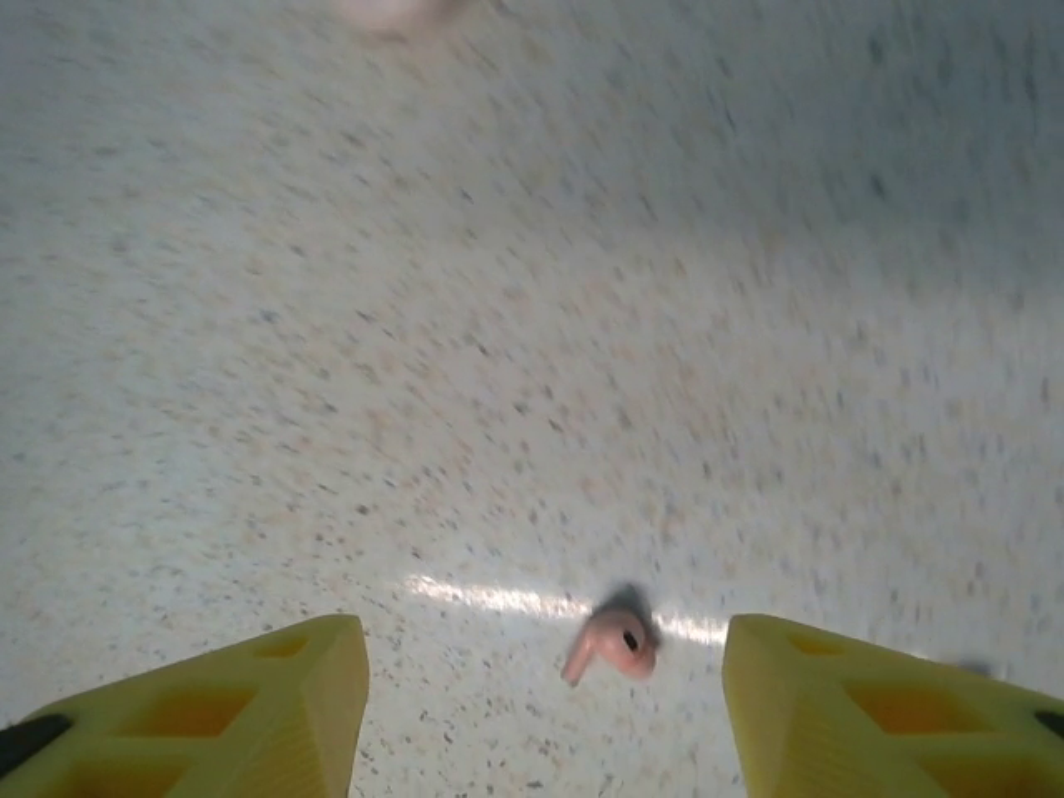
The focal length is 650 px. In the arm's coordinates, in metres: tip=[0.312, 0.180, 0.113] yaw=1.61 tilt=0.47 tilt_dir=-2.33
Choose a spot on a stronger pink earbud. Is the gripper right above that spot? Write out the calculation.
Stronger pink earbud: pixel (615, 635)
Spot straight below the gripper: (659, 480)
Gap right in the picture ≈ -0.011 m
Gap up in the picture ≈ -0.044 m
Picture right, in the arm's axes = (cos(yaw), sin(yaw)) = (cos(1.61), sin(1.61)) = (-0.039, 0.999)
Picture up, in the arm's axes = (-sin(yaw), cos(yaw)) = (-0.999, -0.039)
Move = gap right × picture right + gap up × picture up = -0.011 × (-0.039, 0.999) + (-0.044) × (-0.999, -0.039) = (0.044, -0.009) m
Target = tip + move = (0.312, 0.180) + (0.044, -0.009) = (0.356, 0.171) m
Distance to move = √(0.044² + (-0.009)²) = 0.045 m
Lined up (within 0.02 m)? 0.045 ≥ 0.02, so no
